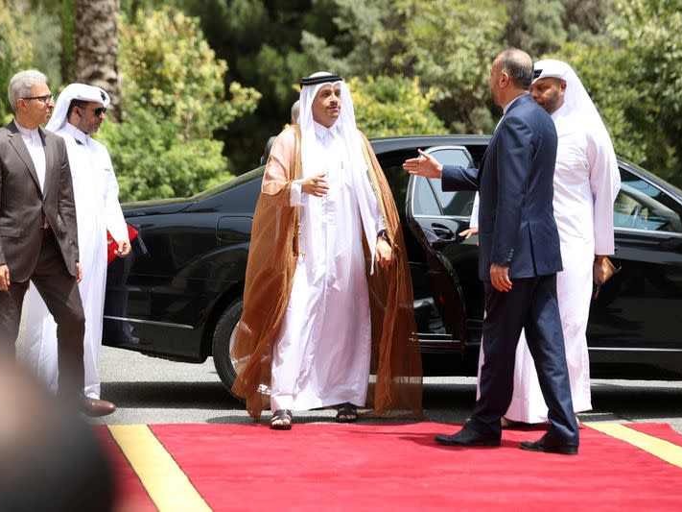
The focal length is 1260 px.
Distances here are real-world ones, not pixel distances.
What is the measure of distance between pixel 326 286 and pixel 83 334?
140 cm

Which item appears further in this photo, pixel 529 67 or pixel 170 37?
pixel 170 37

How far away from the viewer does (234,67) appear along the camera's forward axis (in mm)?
37304

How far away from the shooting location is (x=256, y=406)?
7151 mm

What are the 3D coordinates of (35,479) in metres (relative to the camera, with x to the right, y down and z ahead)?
(-0.44, 0.32, 1.80)

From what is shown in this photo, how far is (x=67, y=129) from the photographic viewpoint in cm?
746

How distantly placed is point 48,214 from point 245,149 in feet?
101

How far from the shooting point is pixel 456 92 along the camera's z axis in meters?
30.5

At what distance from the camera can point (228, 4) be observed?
122 ft

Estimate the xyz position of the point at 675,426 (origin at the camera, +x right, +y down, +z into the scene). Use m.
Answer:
(1.99, 1.01, 7.47)

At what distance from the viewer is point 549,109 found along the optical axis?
7.12 metres

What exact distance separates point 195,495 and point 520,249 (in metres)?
2.12

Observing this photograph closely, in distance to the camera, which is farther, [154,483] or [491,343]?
[491,343]

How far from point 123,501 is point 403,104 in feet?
68.6

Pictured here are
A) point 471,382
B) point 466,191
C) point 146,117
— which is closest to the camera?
point 466,191

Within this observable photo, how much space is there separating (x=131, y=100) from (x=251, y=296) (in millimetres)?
20393

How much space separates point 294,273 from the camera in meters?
7.18

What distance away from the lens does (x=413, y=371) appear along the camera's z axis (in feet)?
23.9

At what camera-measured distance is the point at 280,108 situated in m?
36.7

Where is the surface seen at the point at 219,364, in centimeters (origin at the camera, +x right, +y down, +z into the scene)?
(-74, 66, 764)

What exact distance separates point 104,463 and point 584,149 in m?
5.50

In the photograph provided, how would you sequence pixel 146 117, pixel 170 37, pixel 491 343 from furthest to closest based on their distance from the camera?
1. pixel 170 37
2. pixel 146 117
3. pixel 491 343

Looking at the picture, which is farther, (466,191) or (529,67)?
(466,191)
